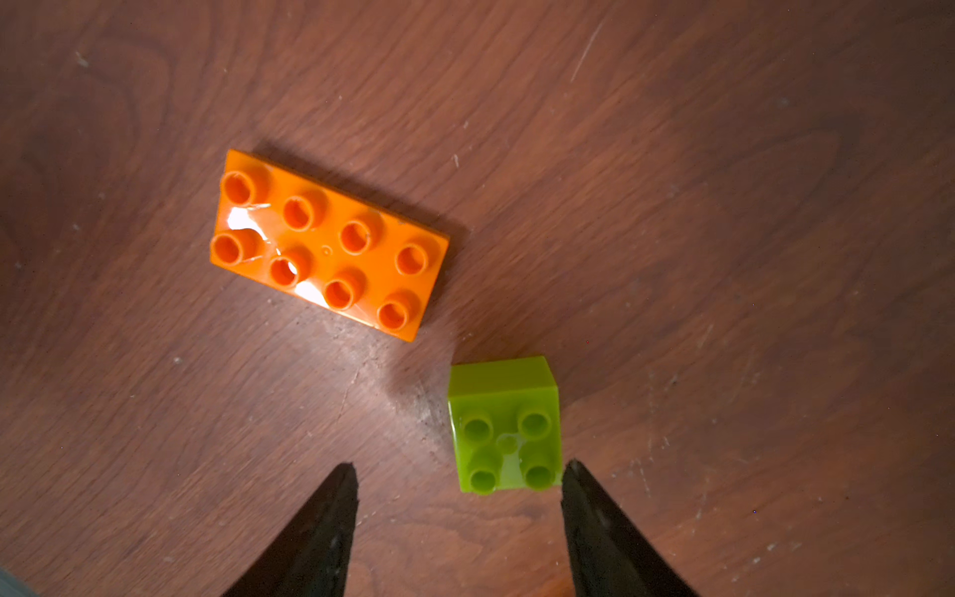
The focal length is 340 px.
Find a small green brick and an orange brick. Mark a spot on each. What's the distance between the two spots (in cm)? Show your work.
Small green brick: at (504, 429), depth ≈ 9.9 cm
Orange brick: at (328, 245), depth ≈ 9.9 cm
Difference across the image ≈ 7.3 cm
Depth difference = 9.9 − 9.9 = 0.0 cm
Total distance = √(difference across the image² + depth difference²) = √(7.3² + 0.0²) = 7.3 cm
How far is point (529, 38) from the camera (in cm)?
9.1
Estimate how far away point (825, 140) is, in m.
0.10
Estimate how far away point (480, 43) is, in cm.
9.2
